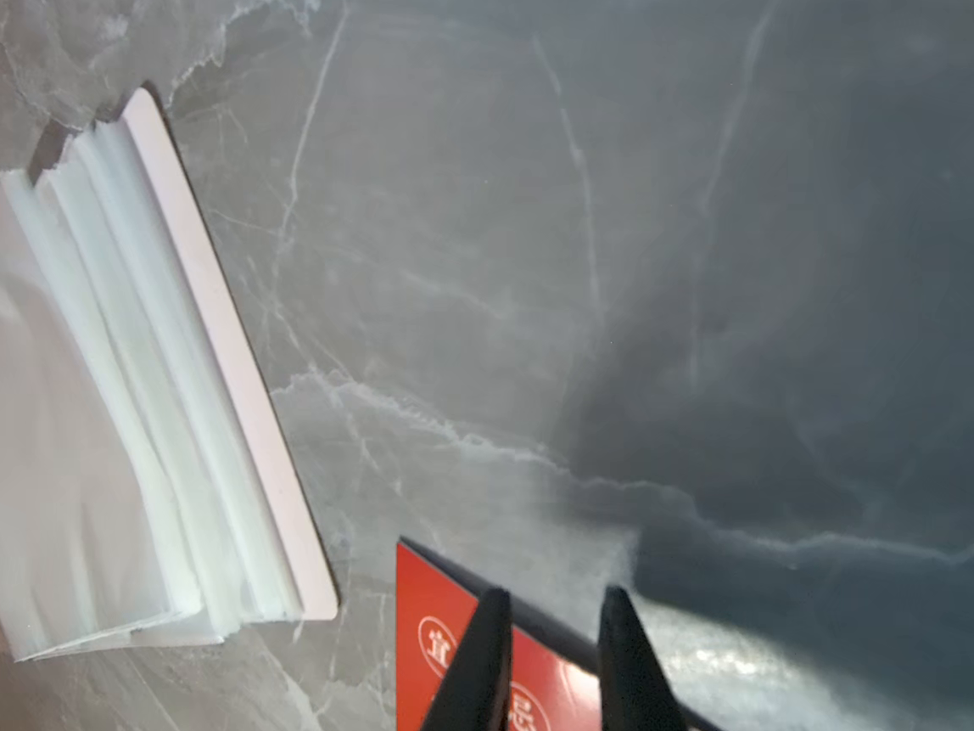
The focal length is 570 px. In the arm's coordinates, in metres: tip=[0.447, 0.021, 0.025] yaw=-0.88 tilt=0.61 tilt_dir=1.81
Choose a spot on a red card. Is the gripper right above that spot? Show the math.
Red card: pixel (555, 728)
Going straight down, the gripper lands at: (593, 572)
Offset right in the image ≈ -0.007 m
Offset up in the image ≈ -0.035 m
Image right, in the arm's axes = (cos(yaw), sin(yaw)) = (cos(-0.88), sin(-0.88)) = (0.637, -0.771)
Image up, in the arm's axes = (-sin(yaw), cos(yaw)) = (0.771, 0.637)
Move = offset right * image right + offset up * image up = -0.007 * (0.637, -0.771) + (-0.035) * (0.771, 0.637) = (-0.031, -0.017) m
Target = tip + move = (0.447, 0.021) + (-0.031, -0.017) = (0.416, 0.004) m
Distance to move = sqrt((-0.031)^2 + (-0.017)^2) = 0.035 m
Lined up (within 0.02 m)? 0.035 >= 0.02, so no
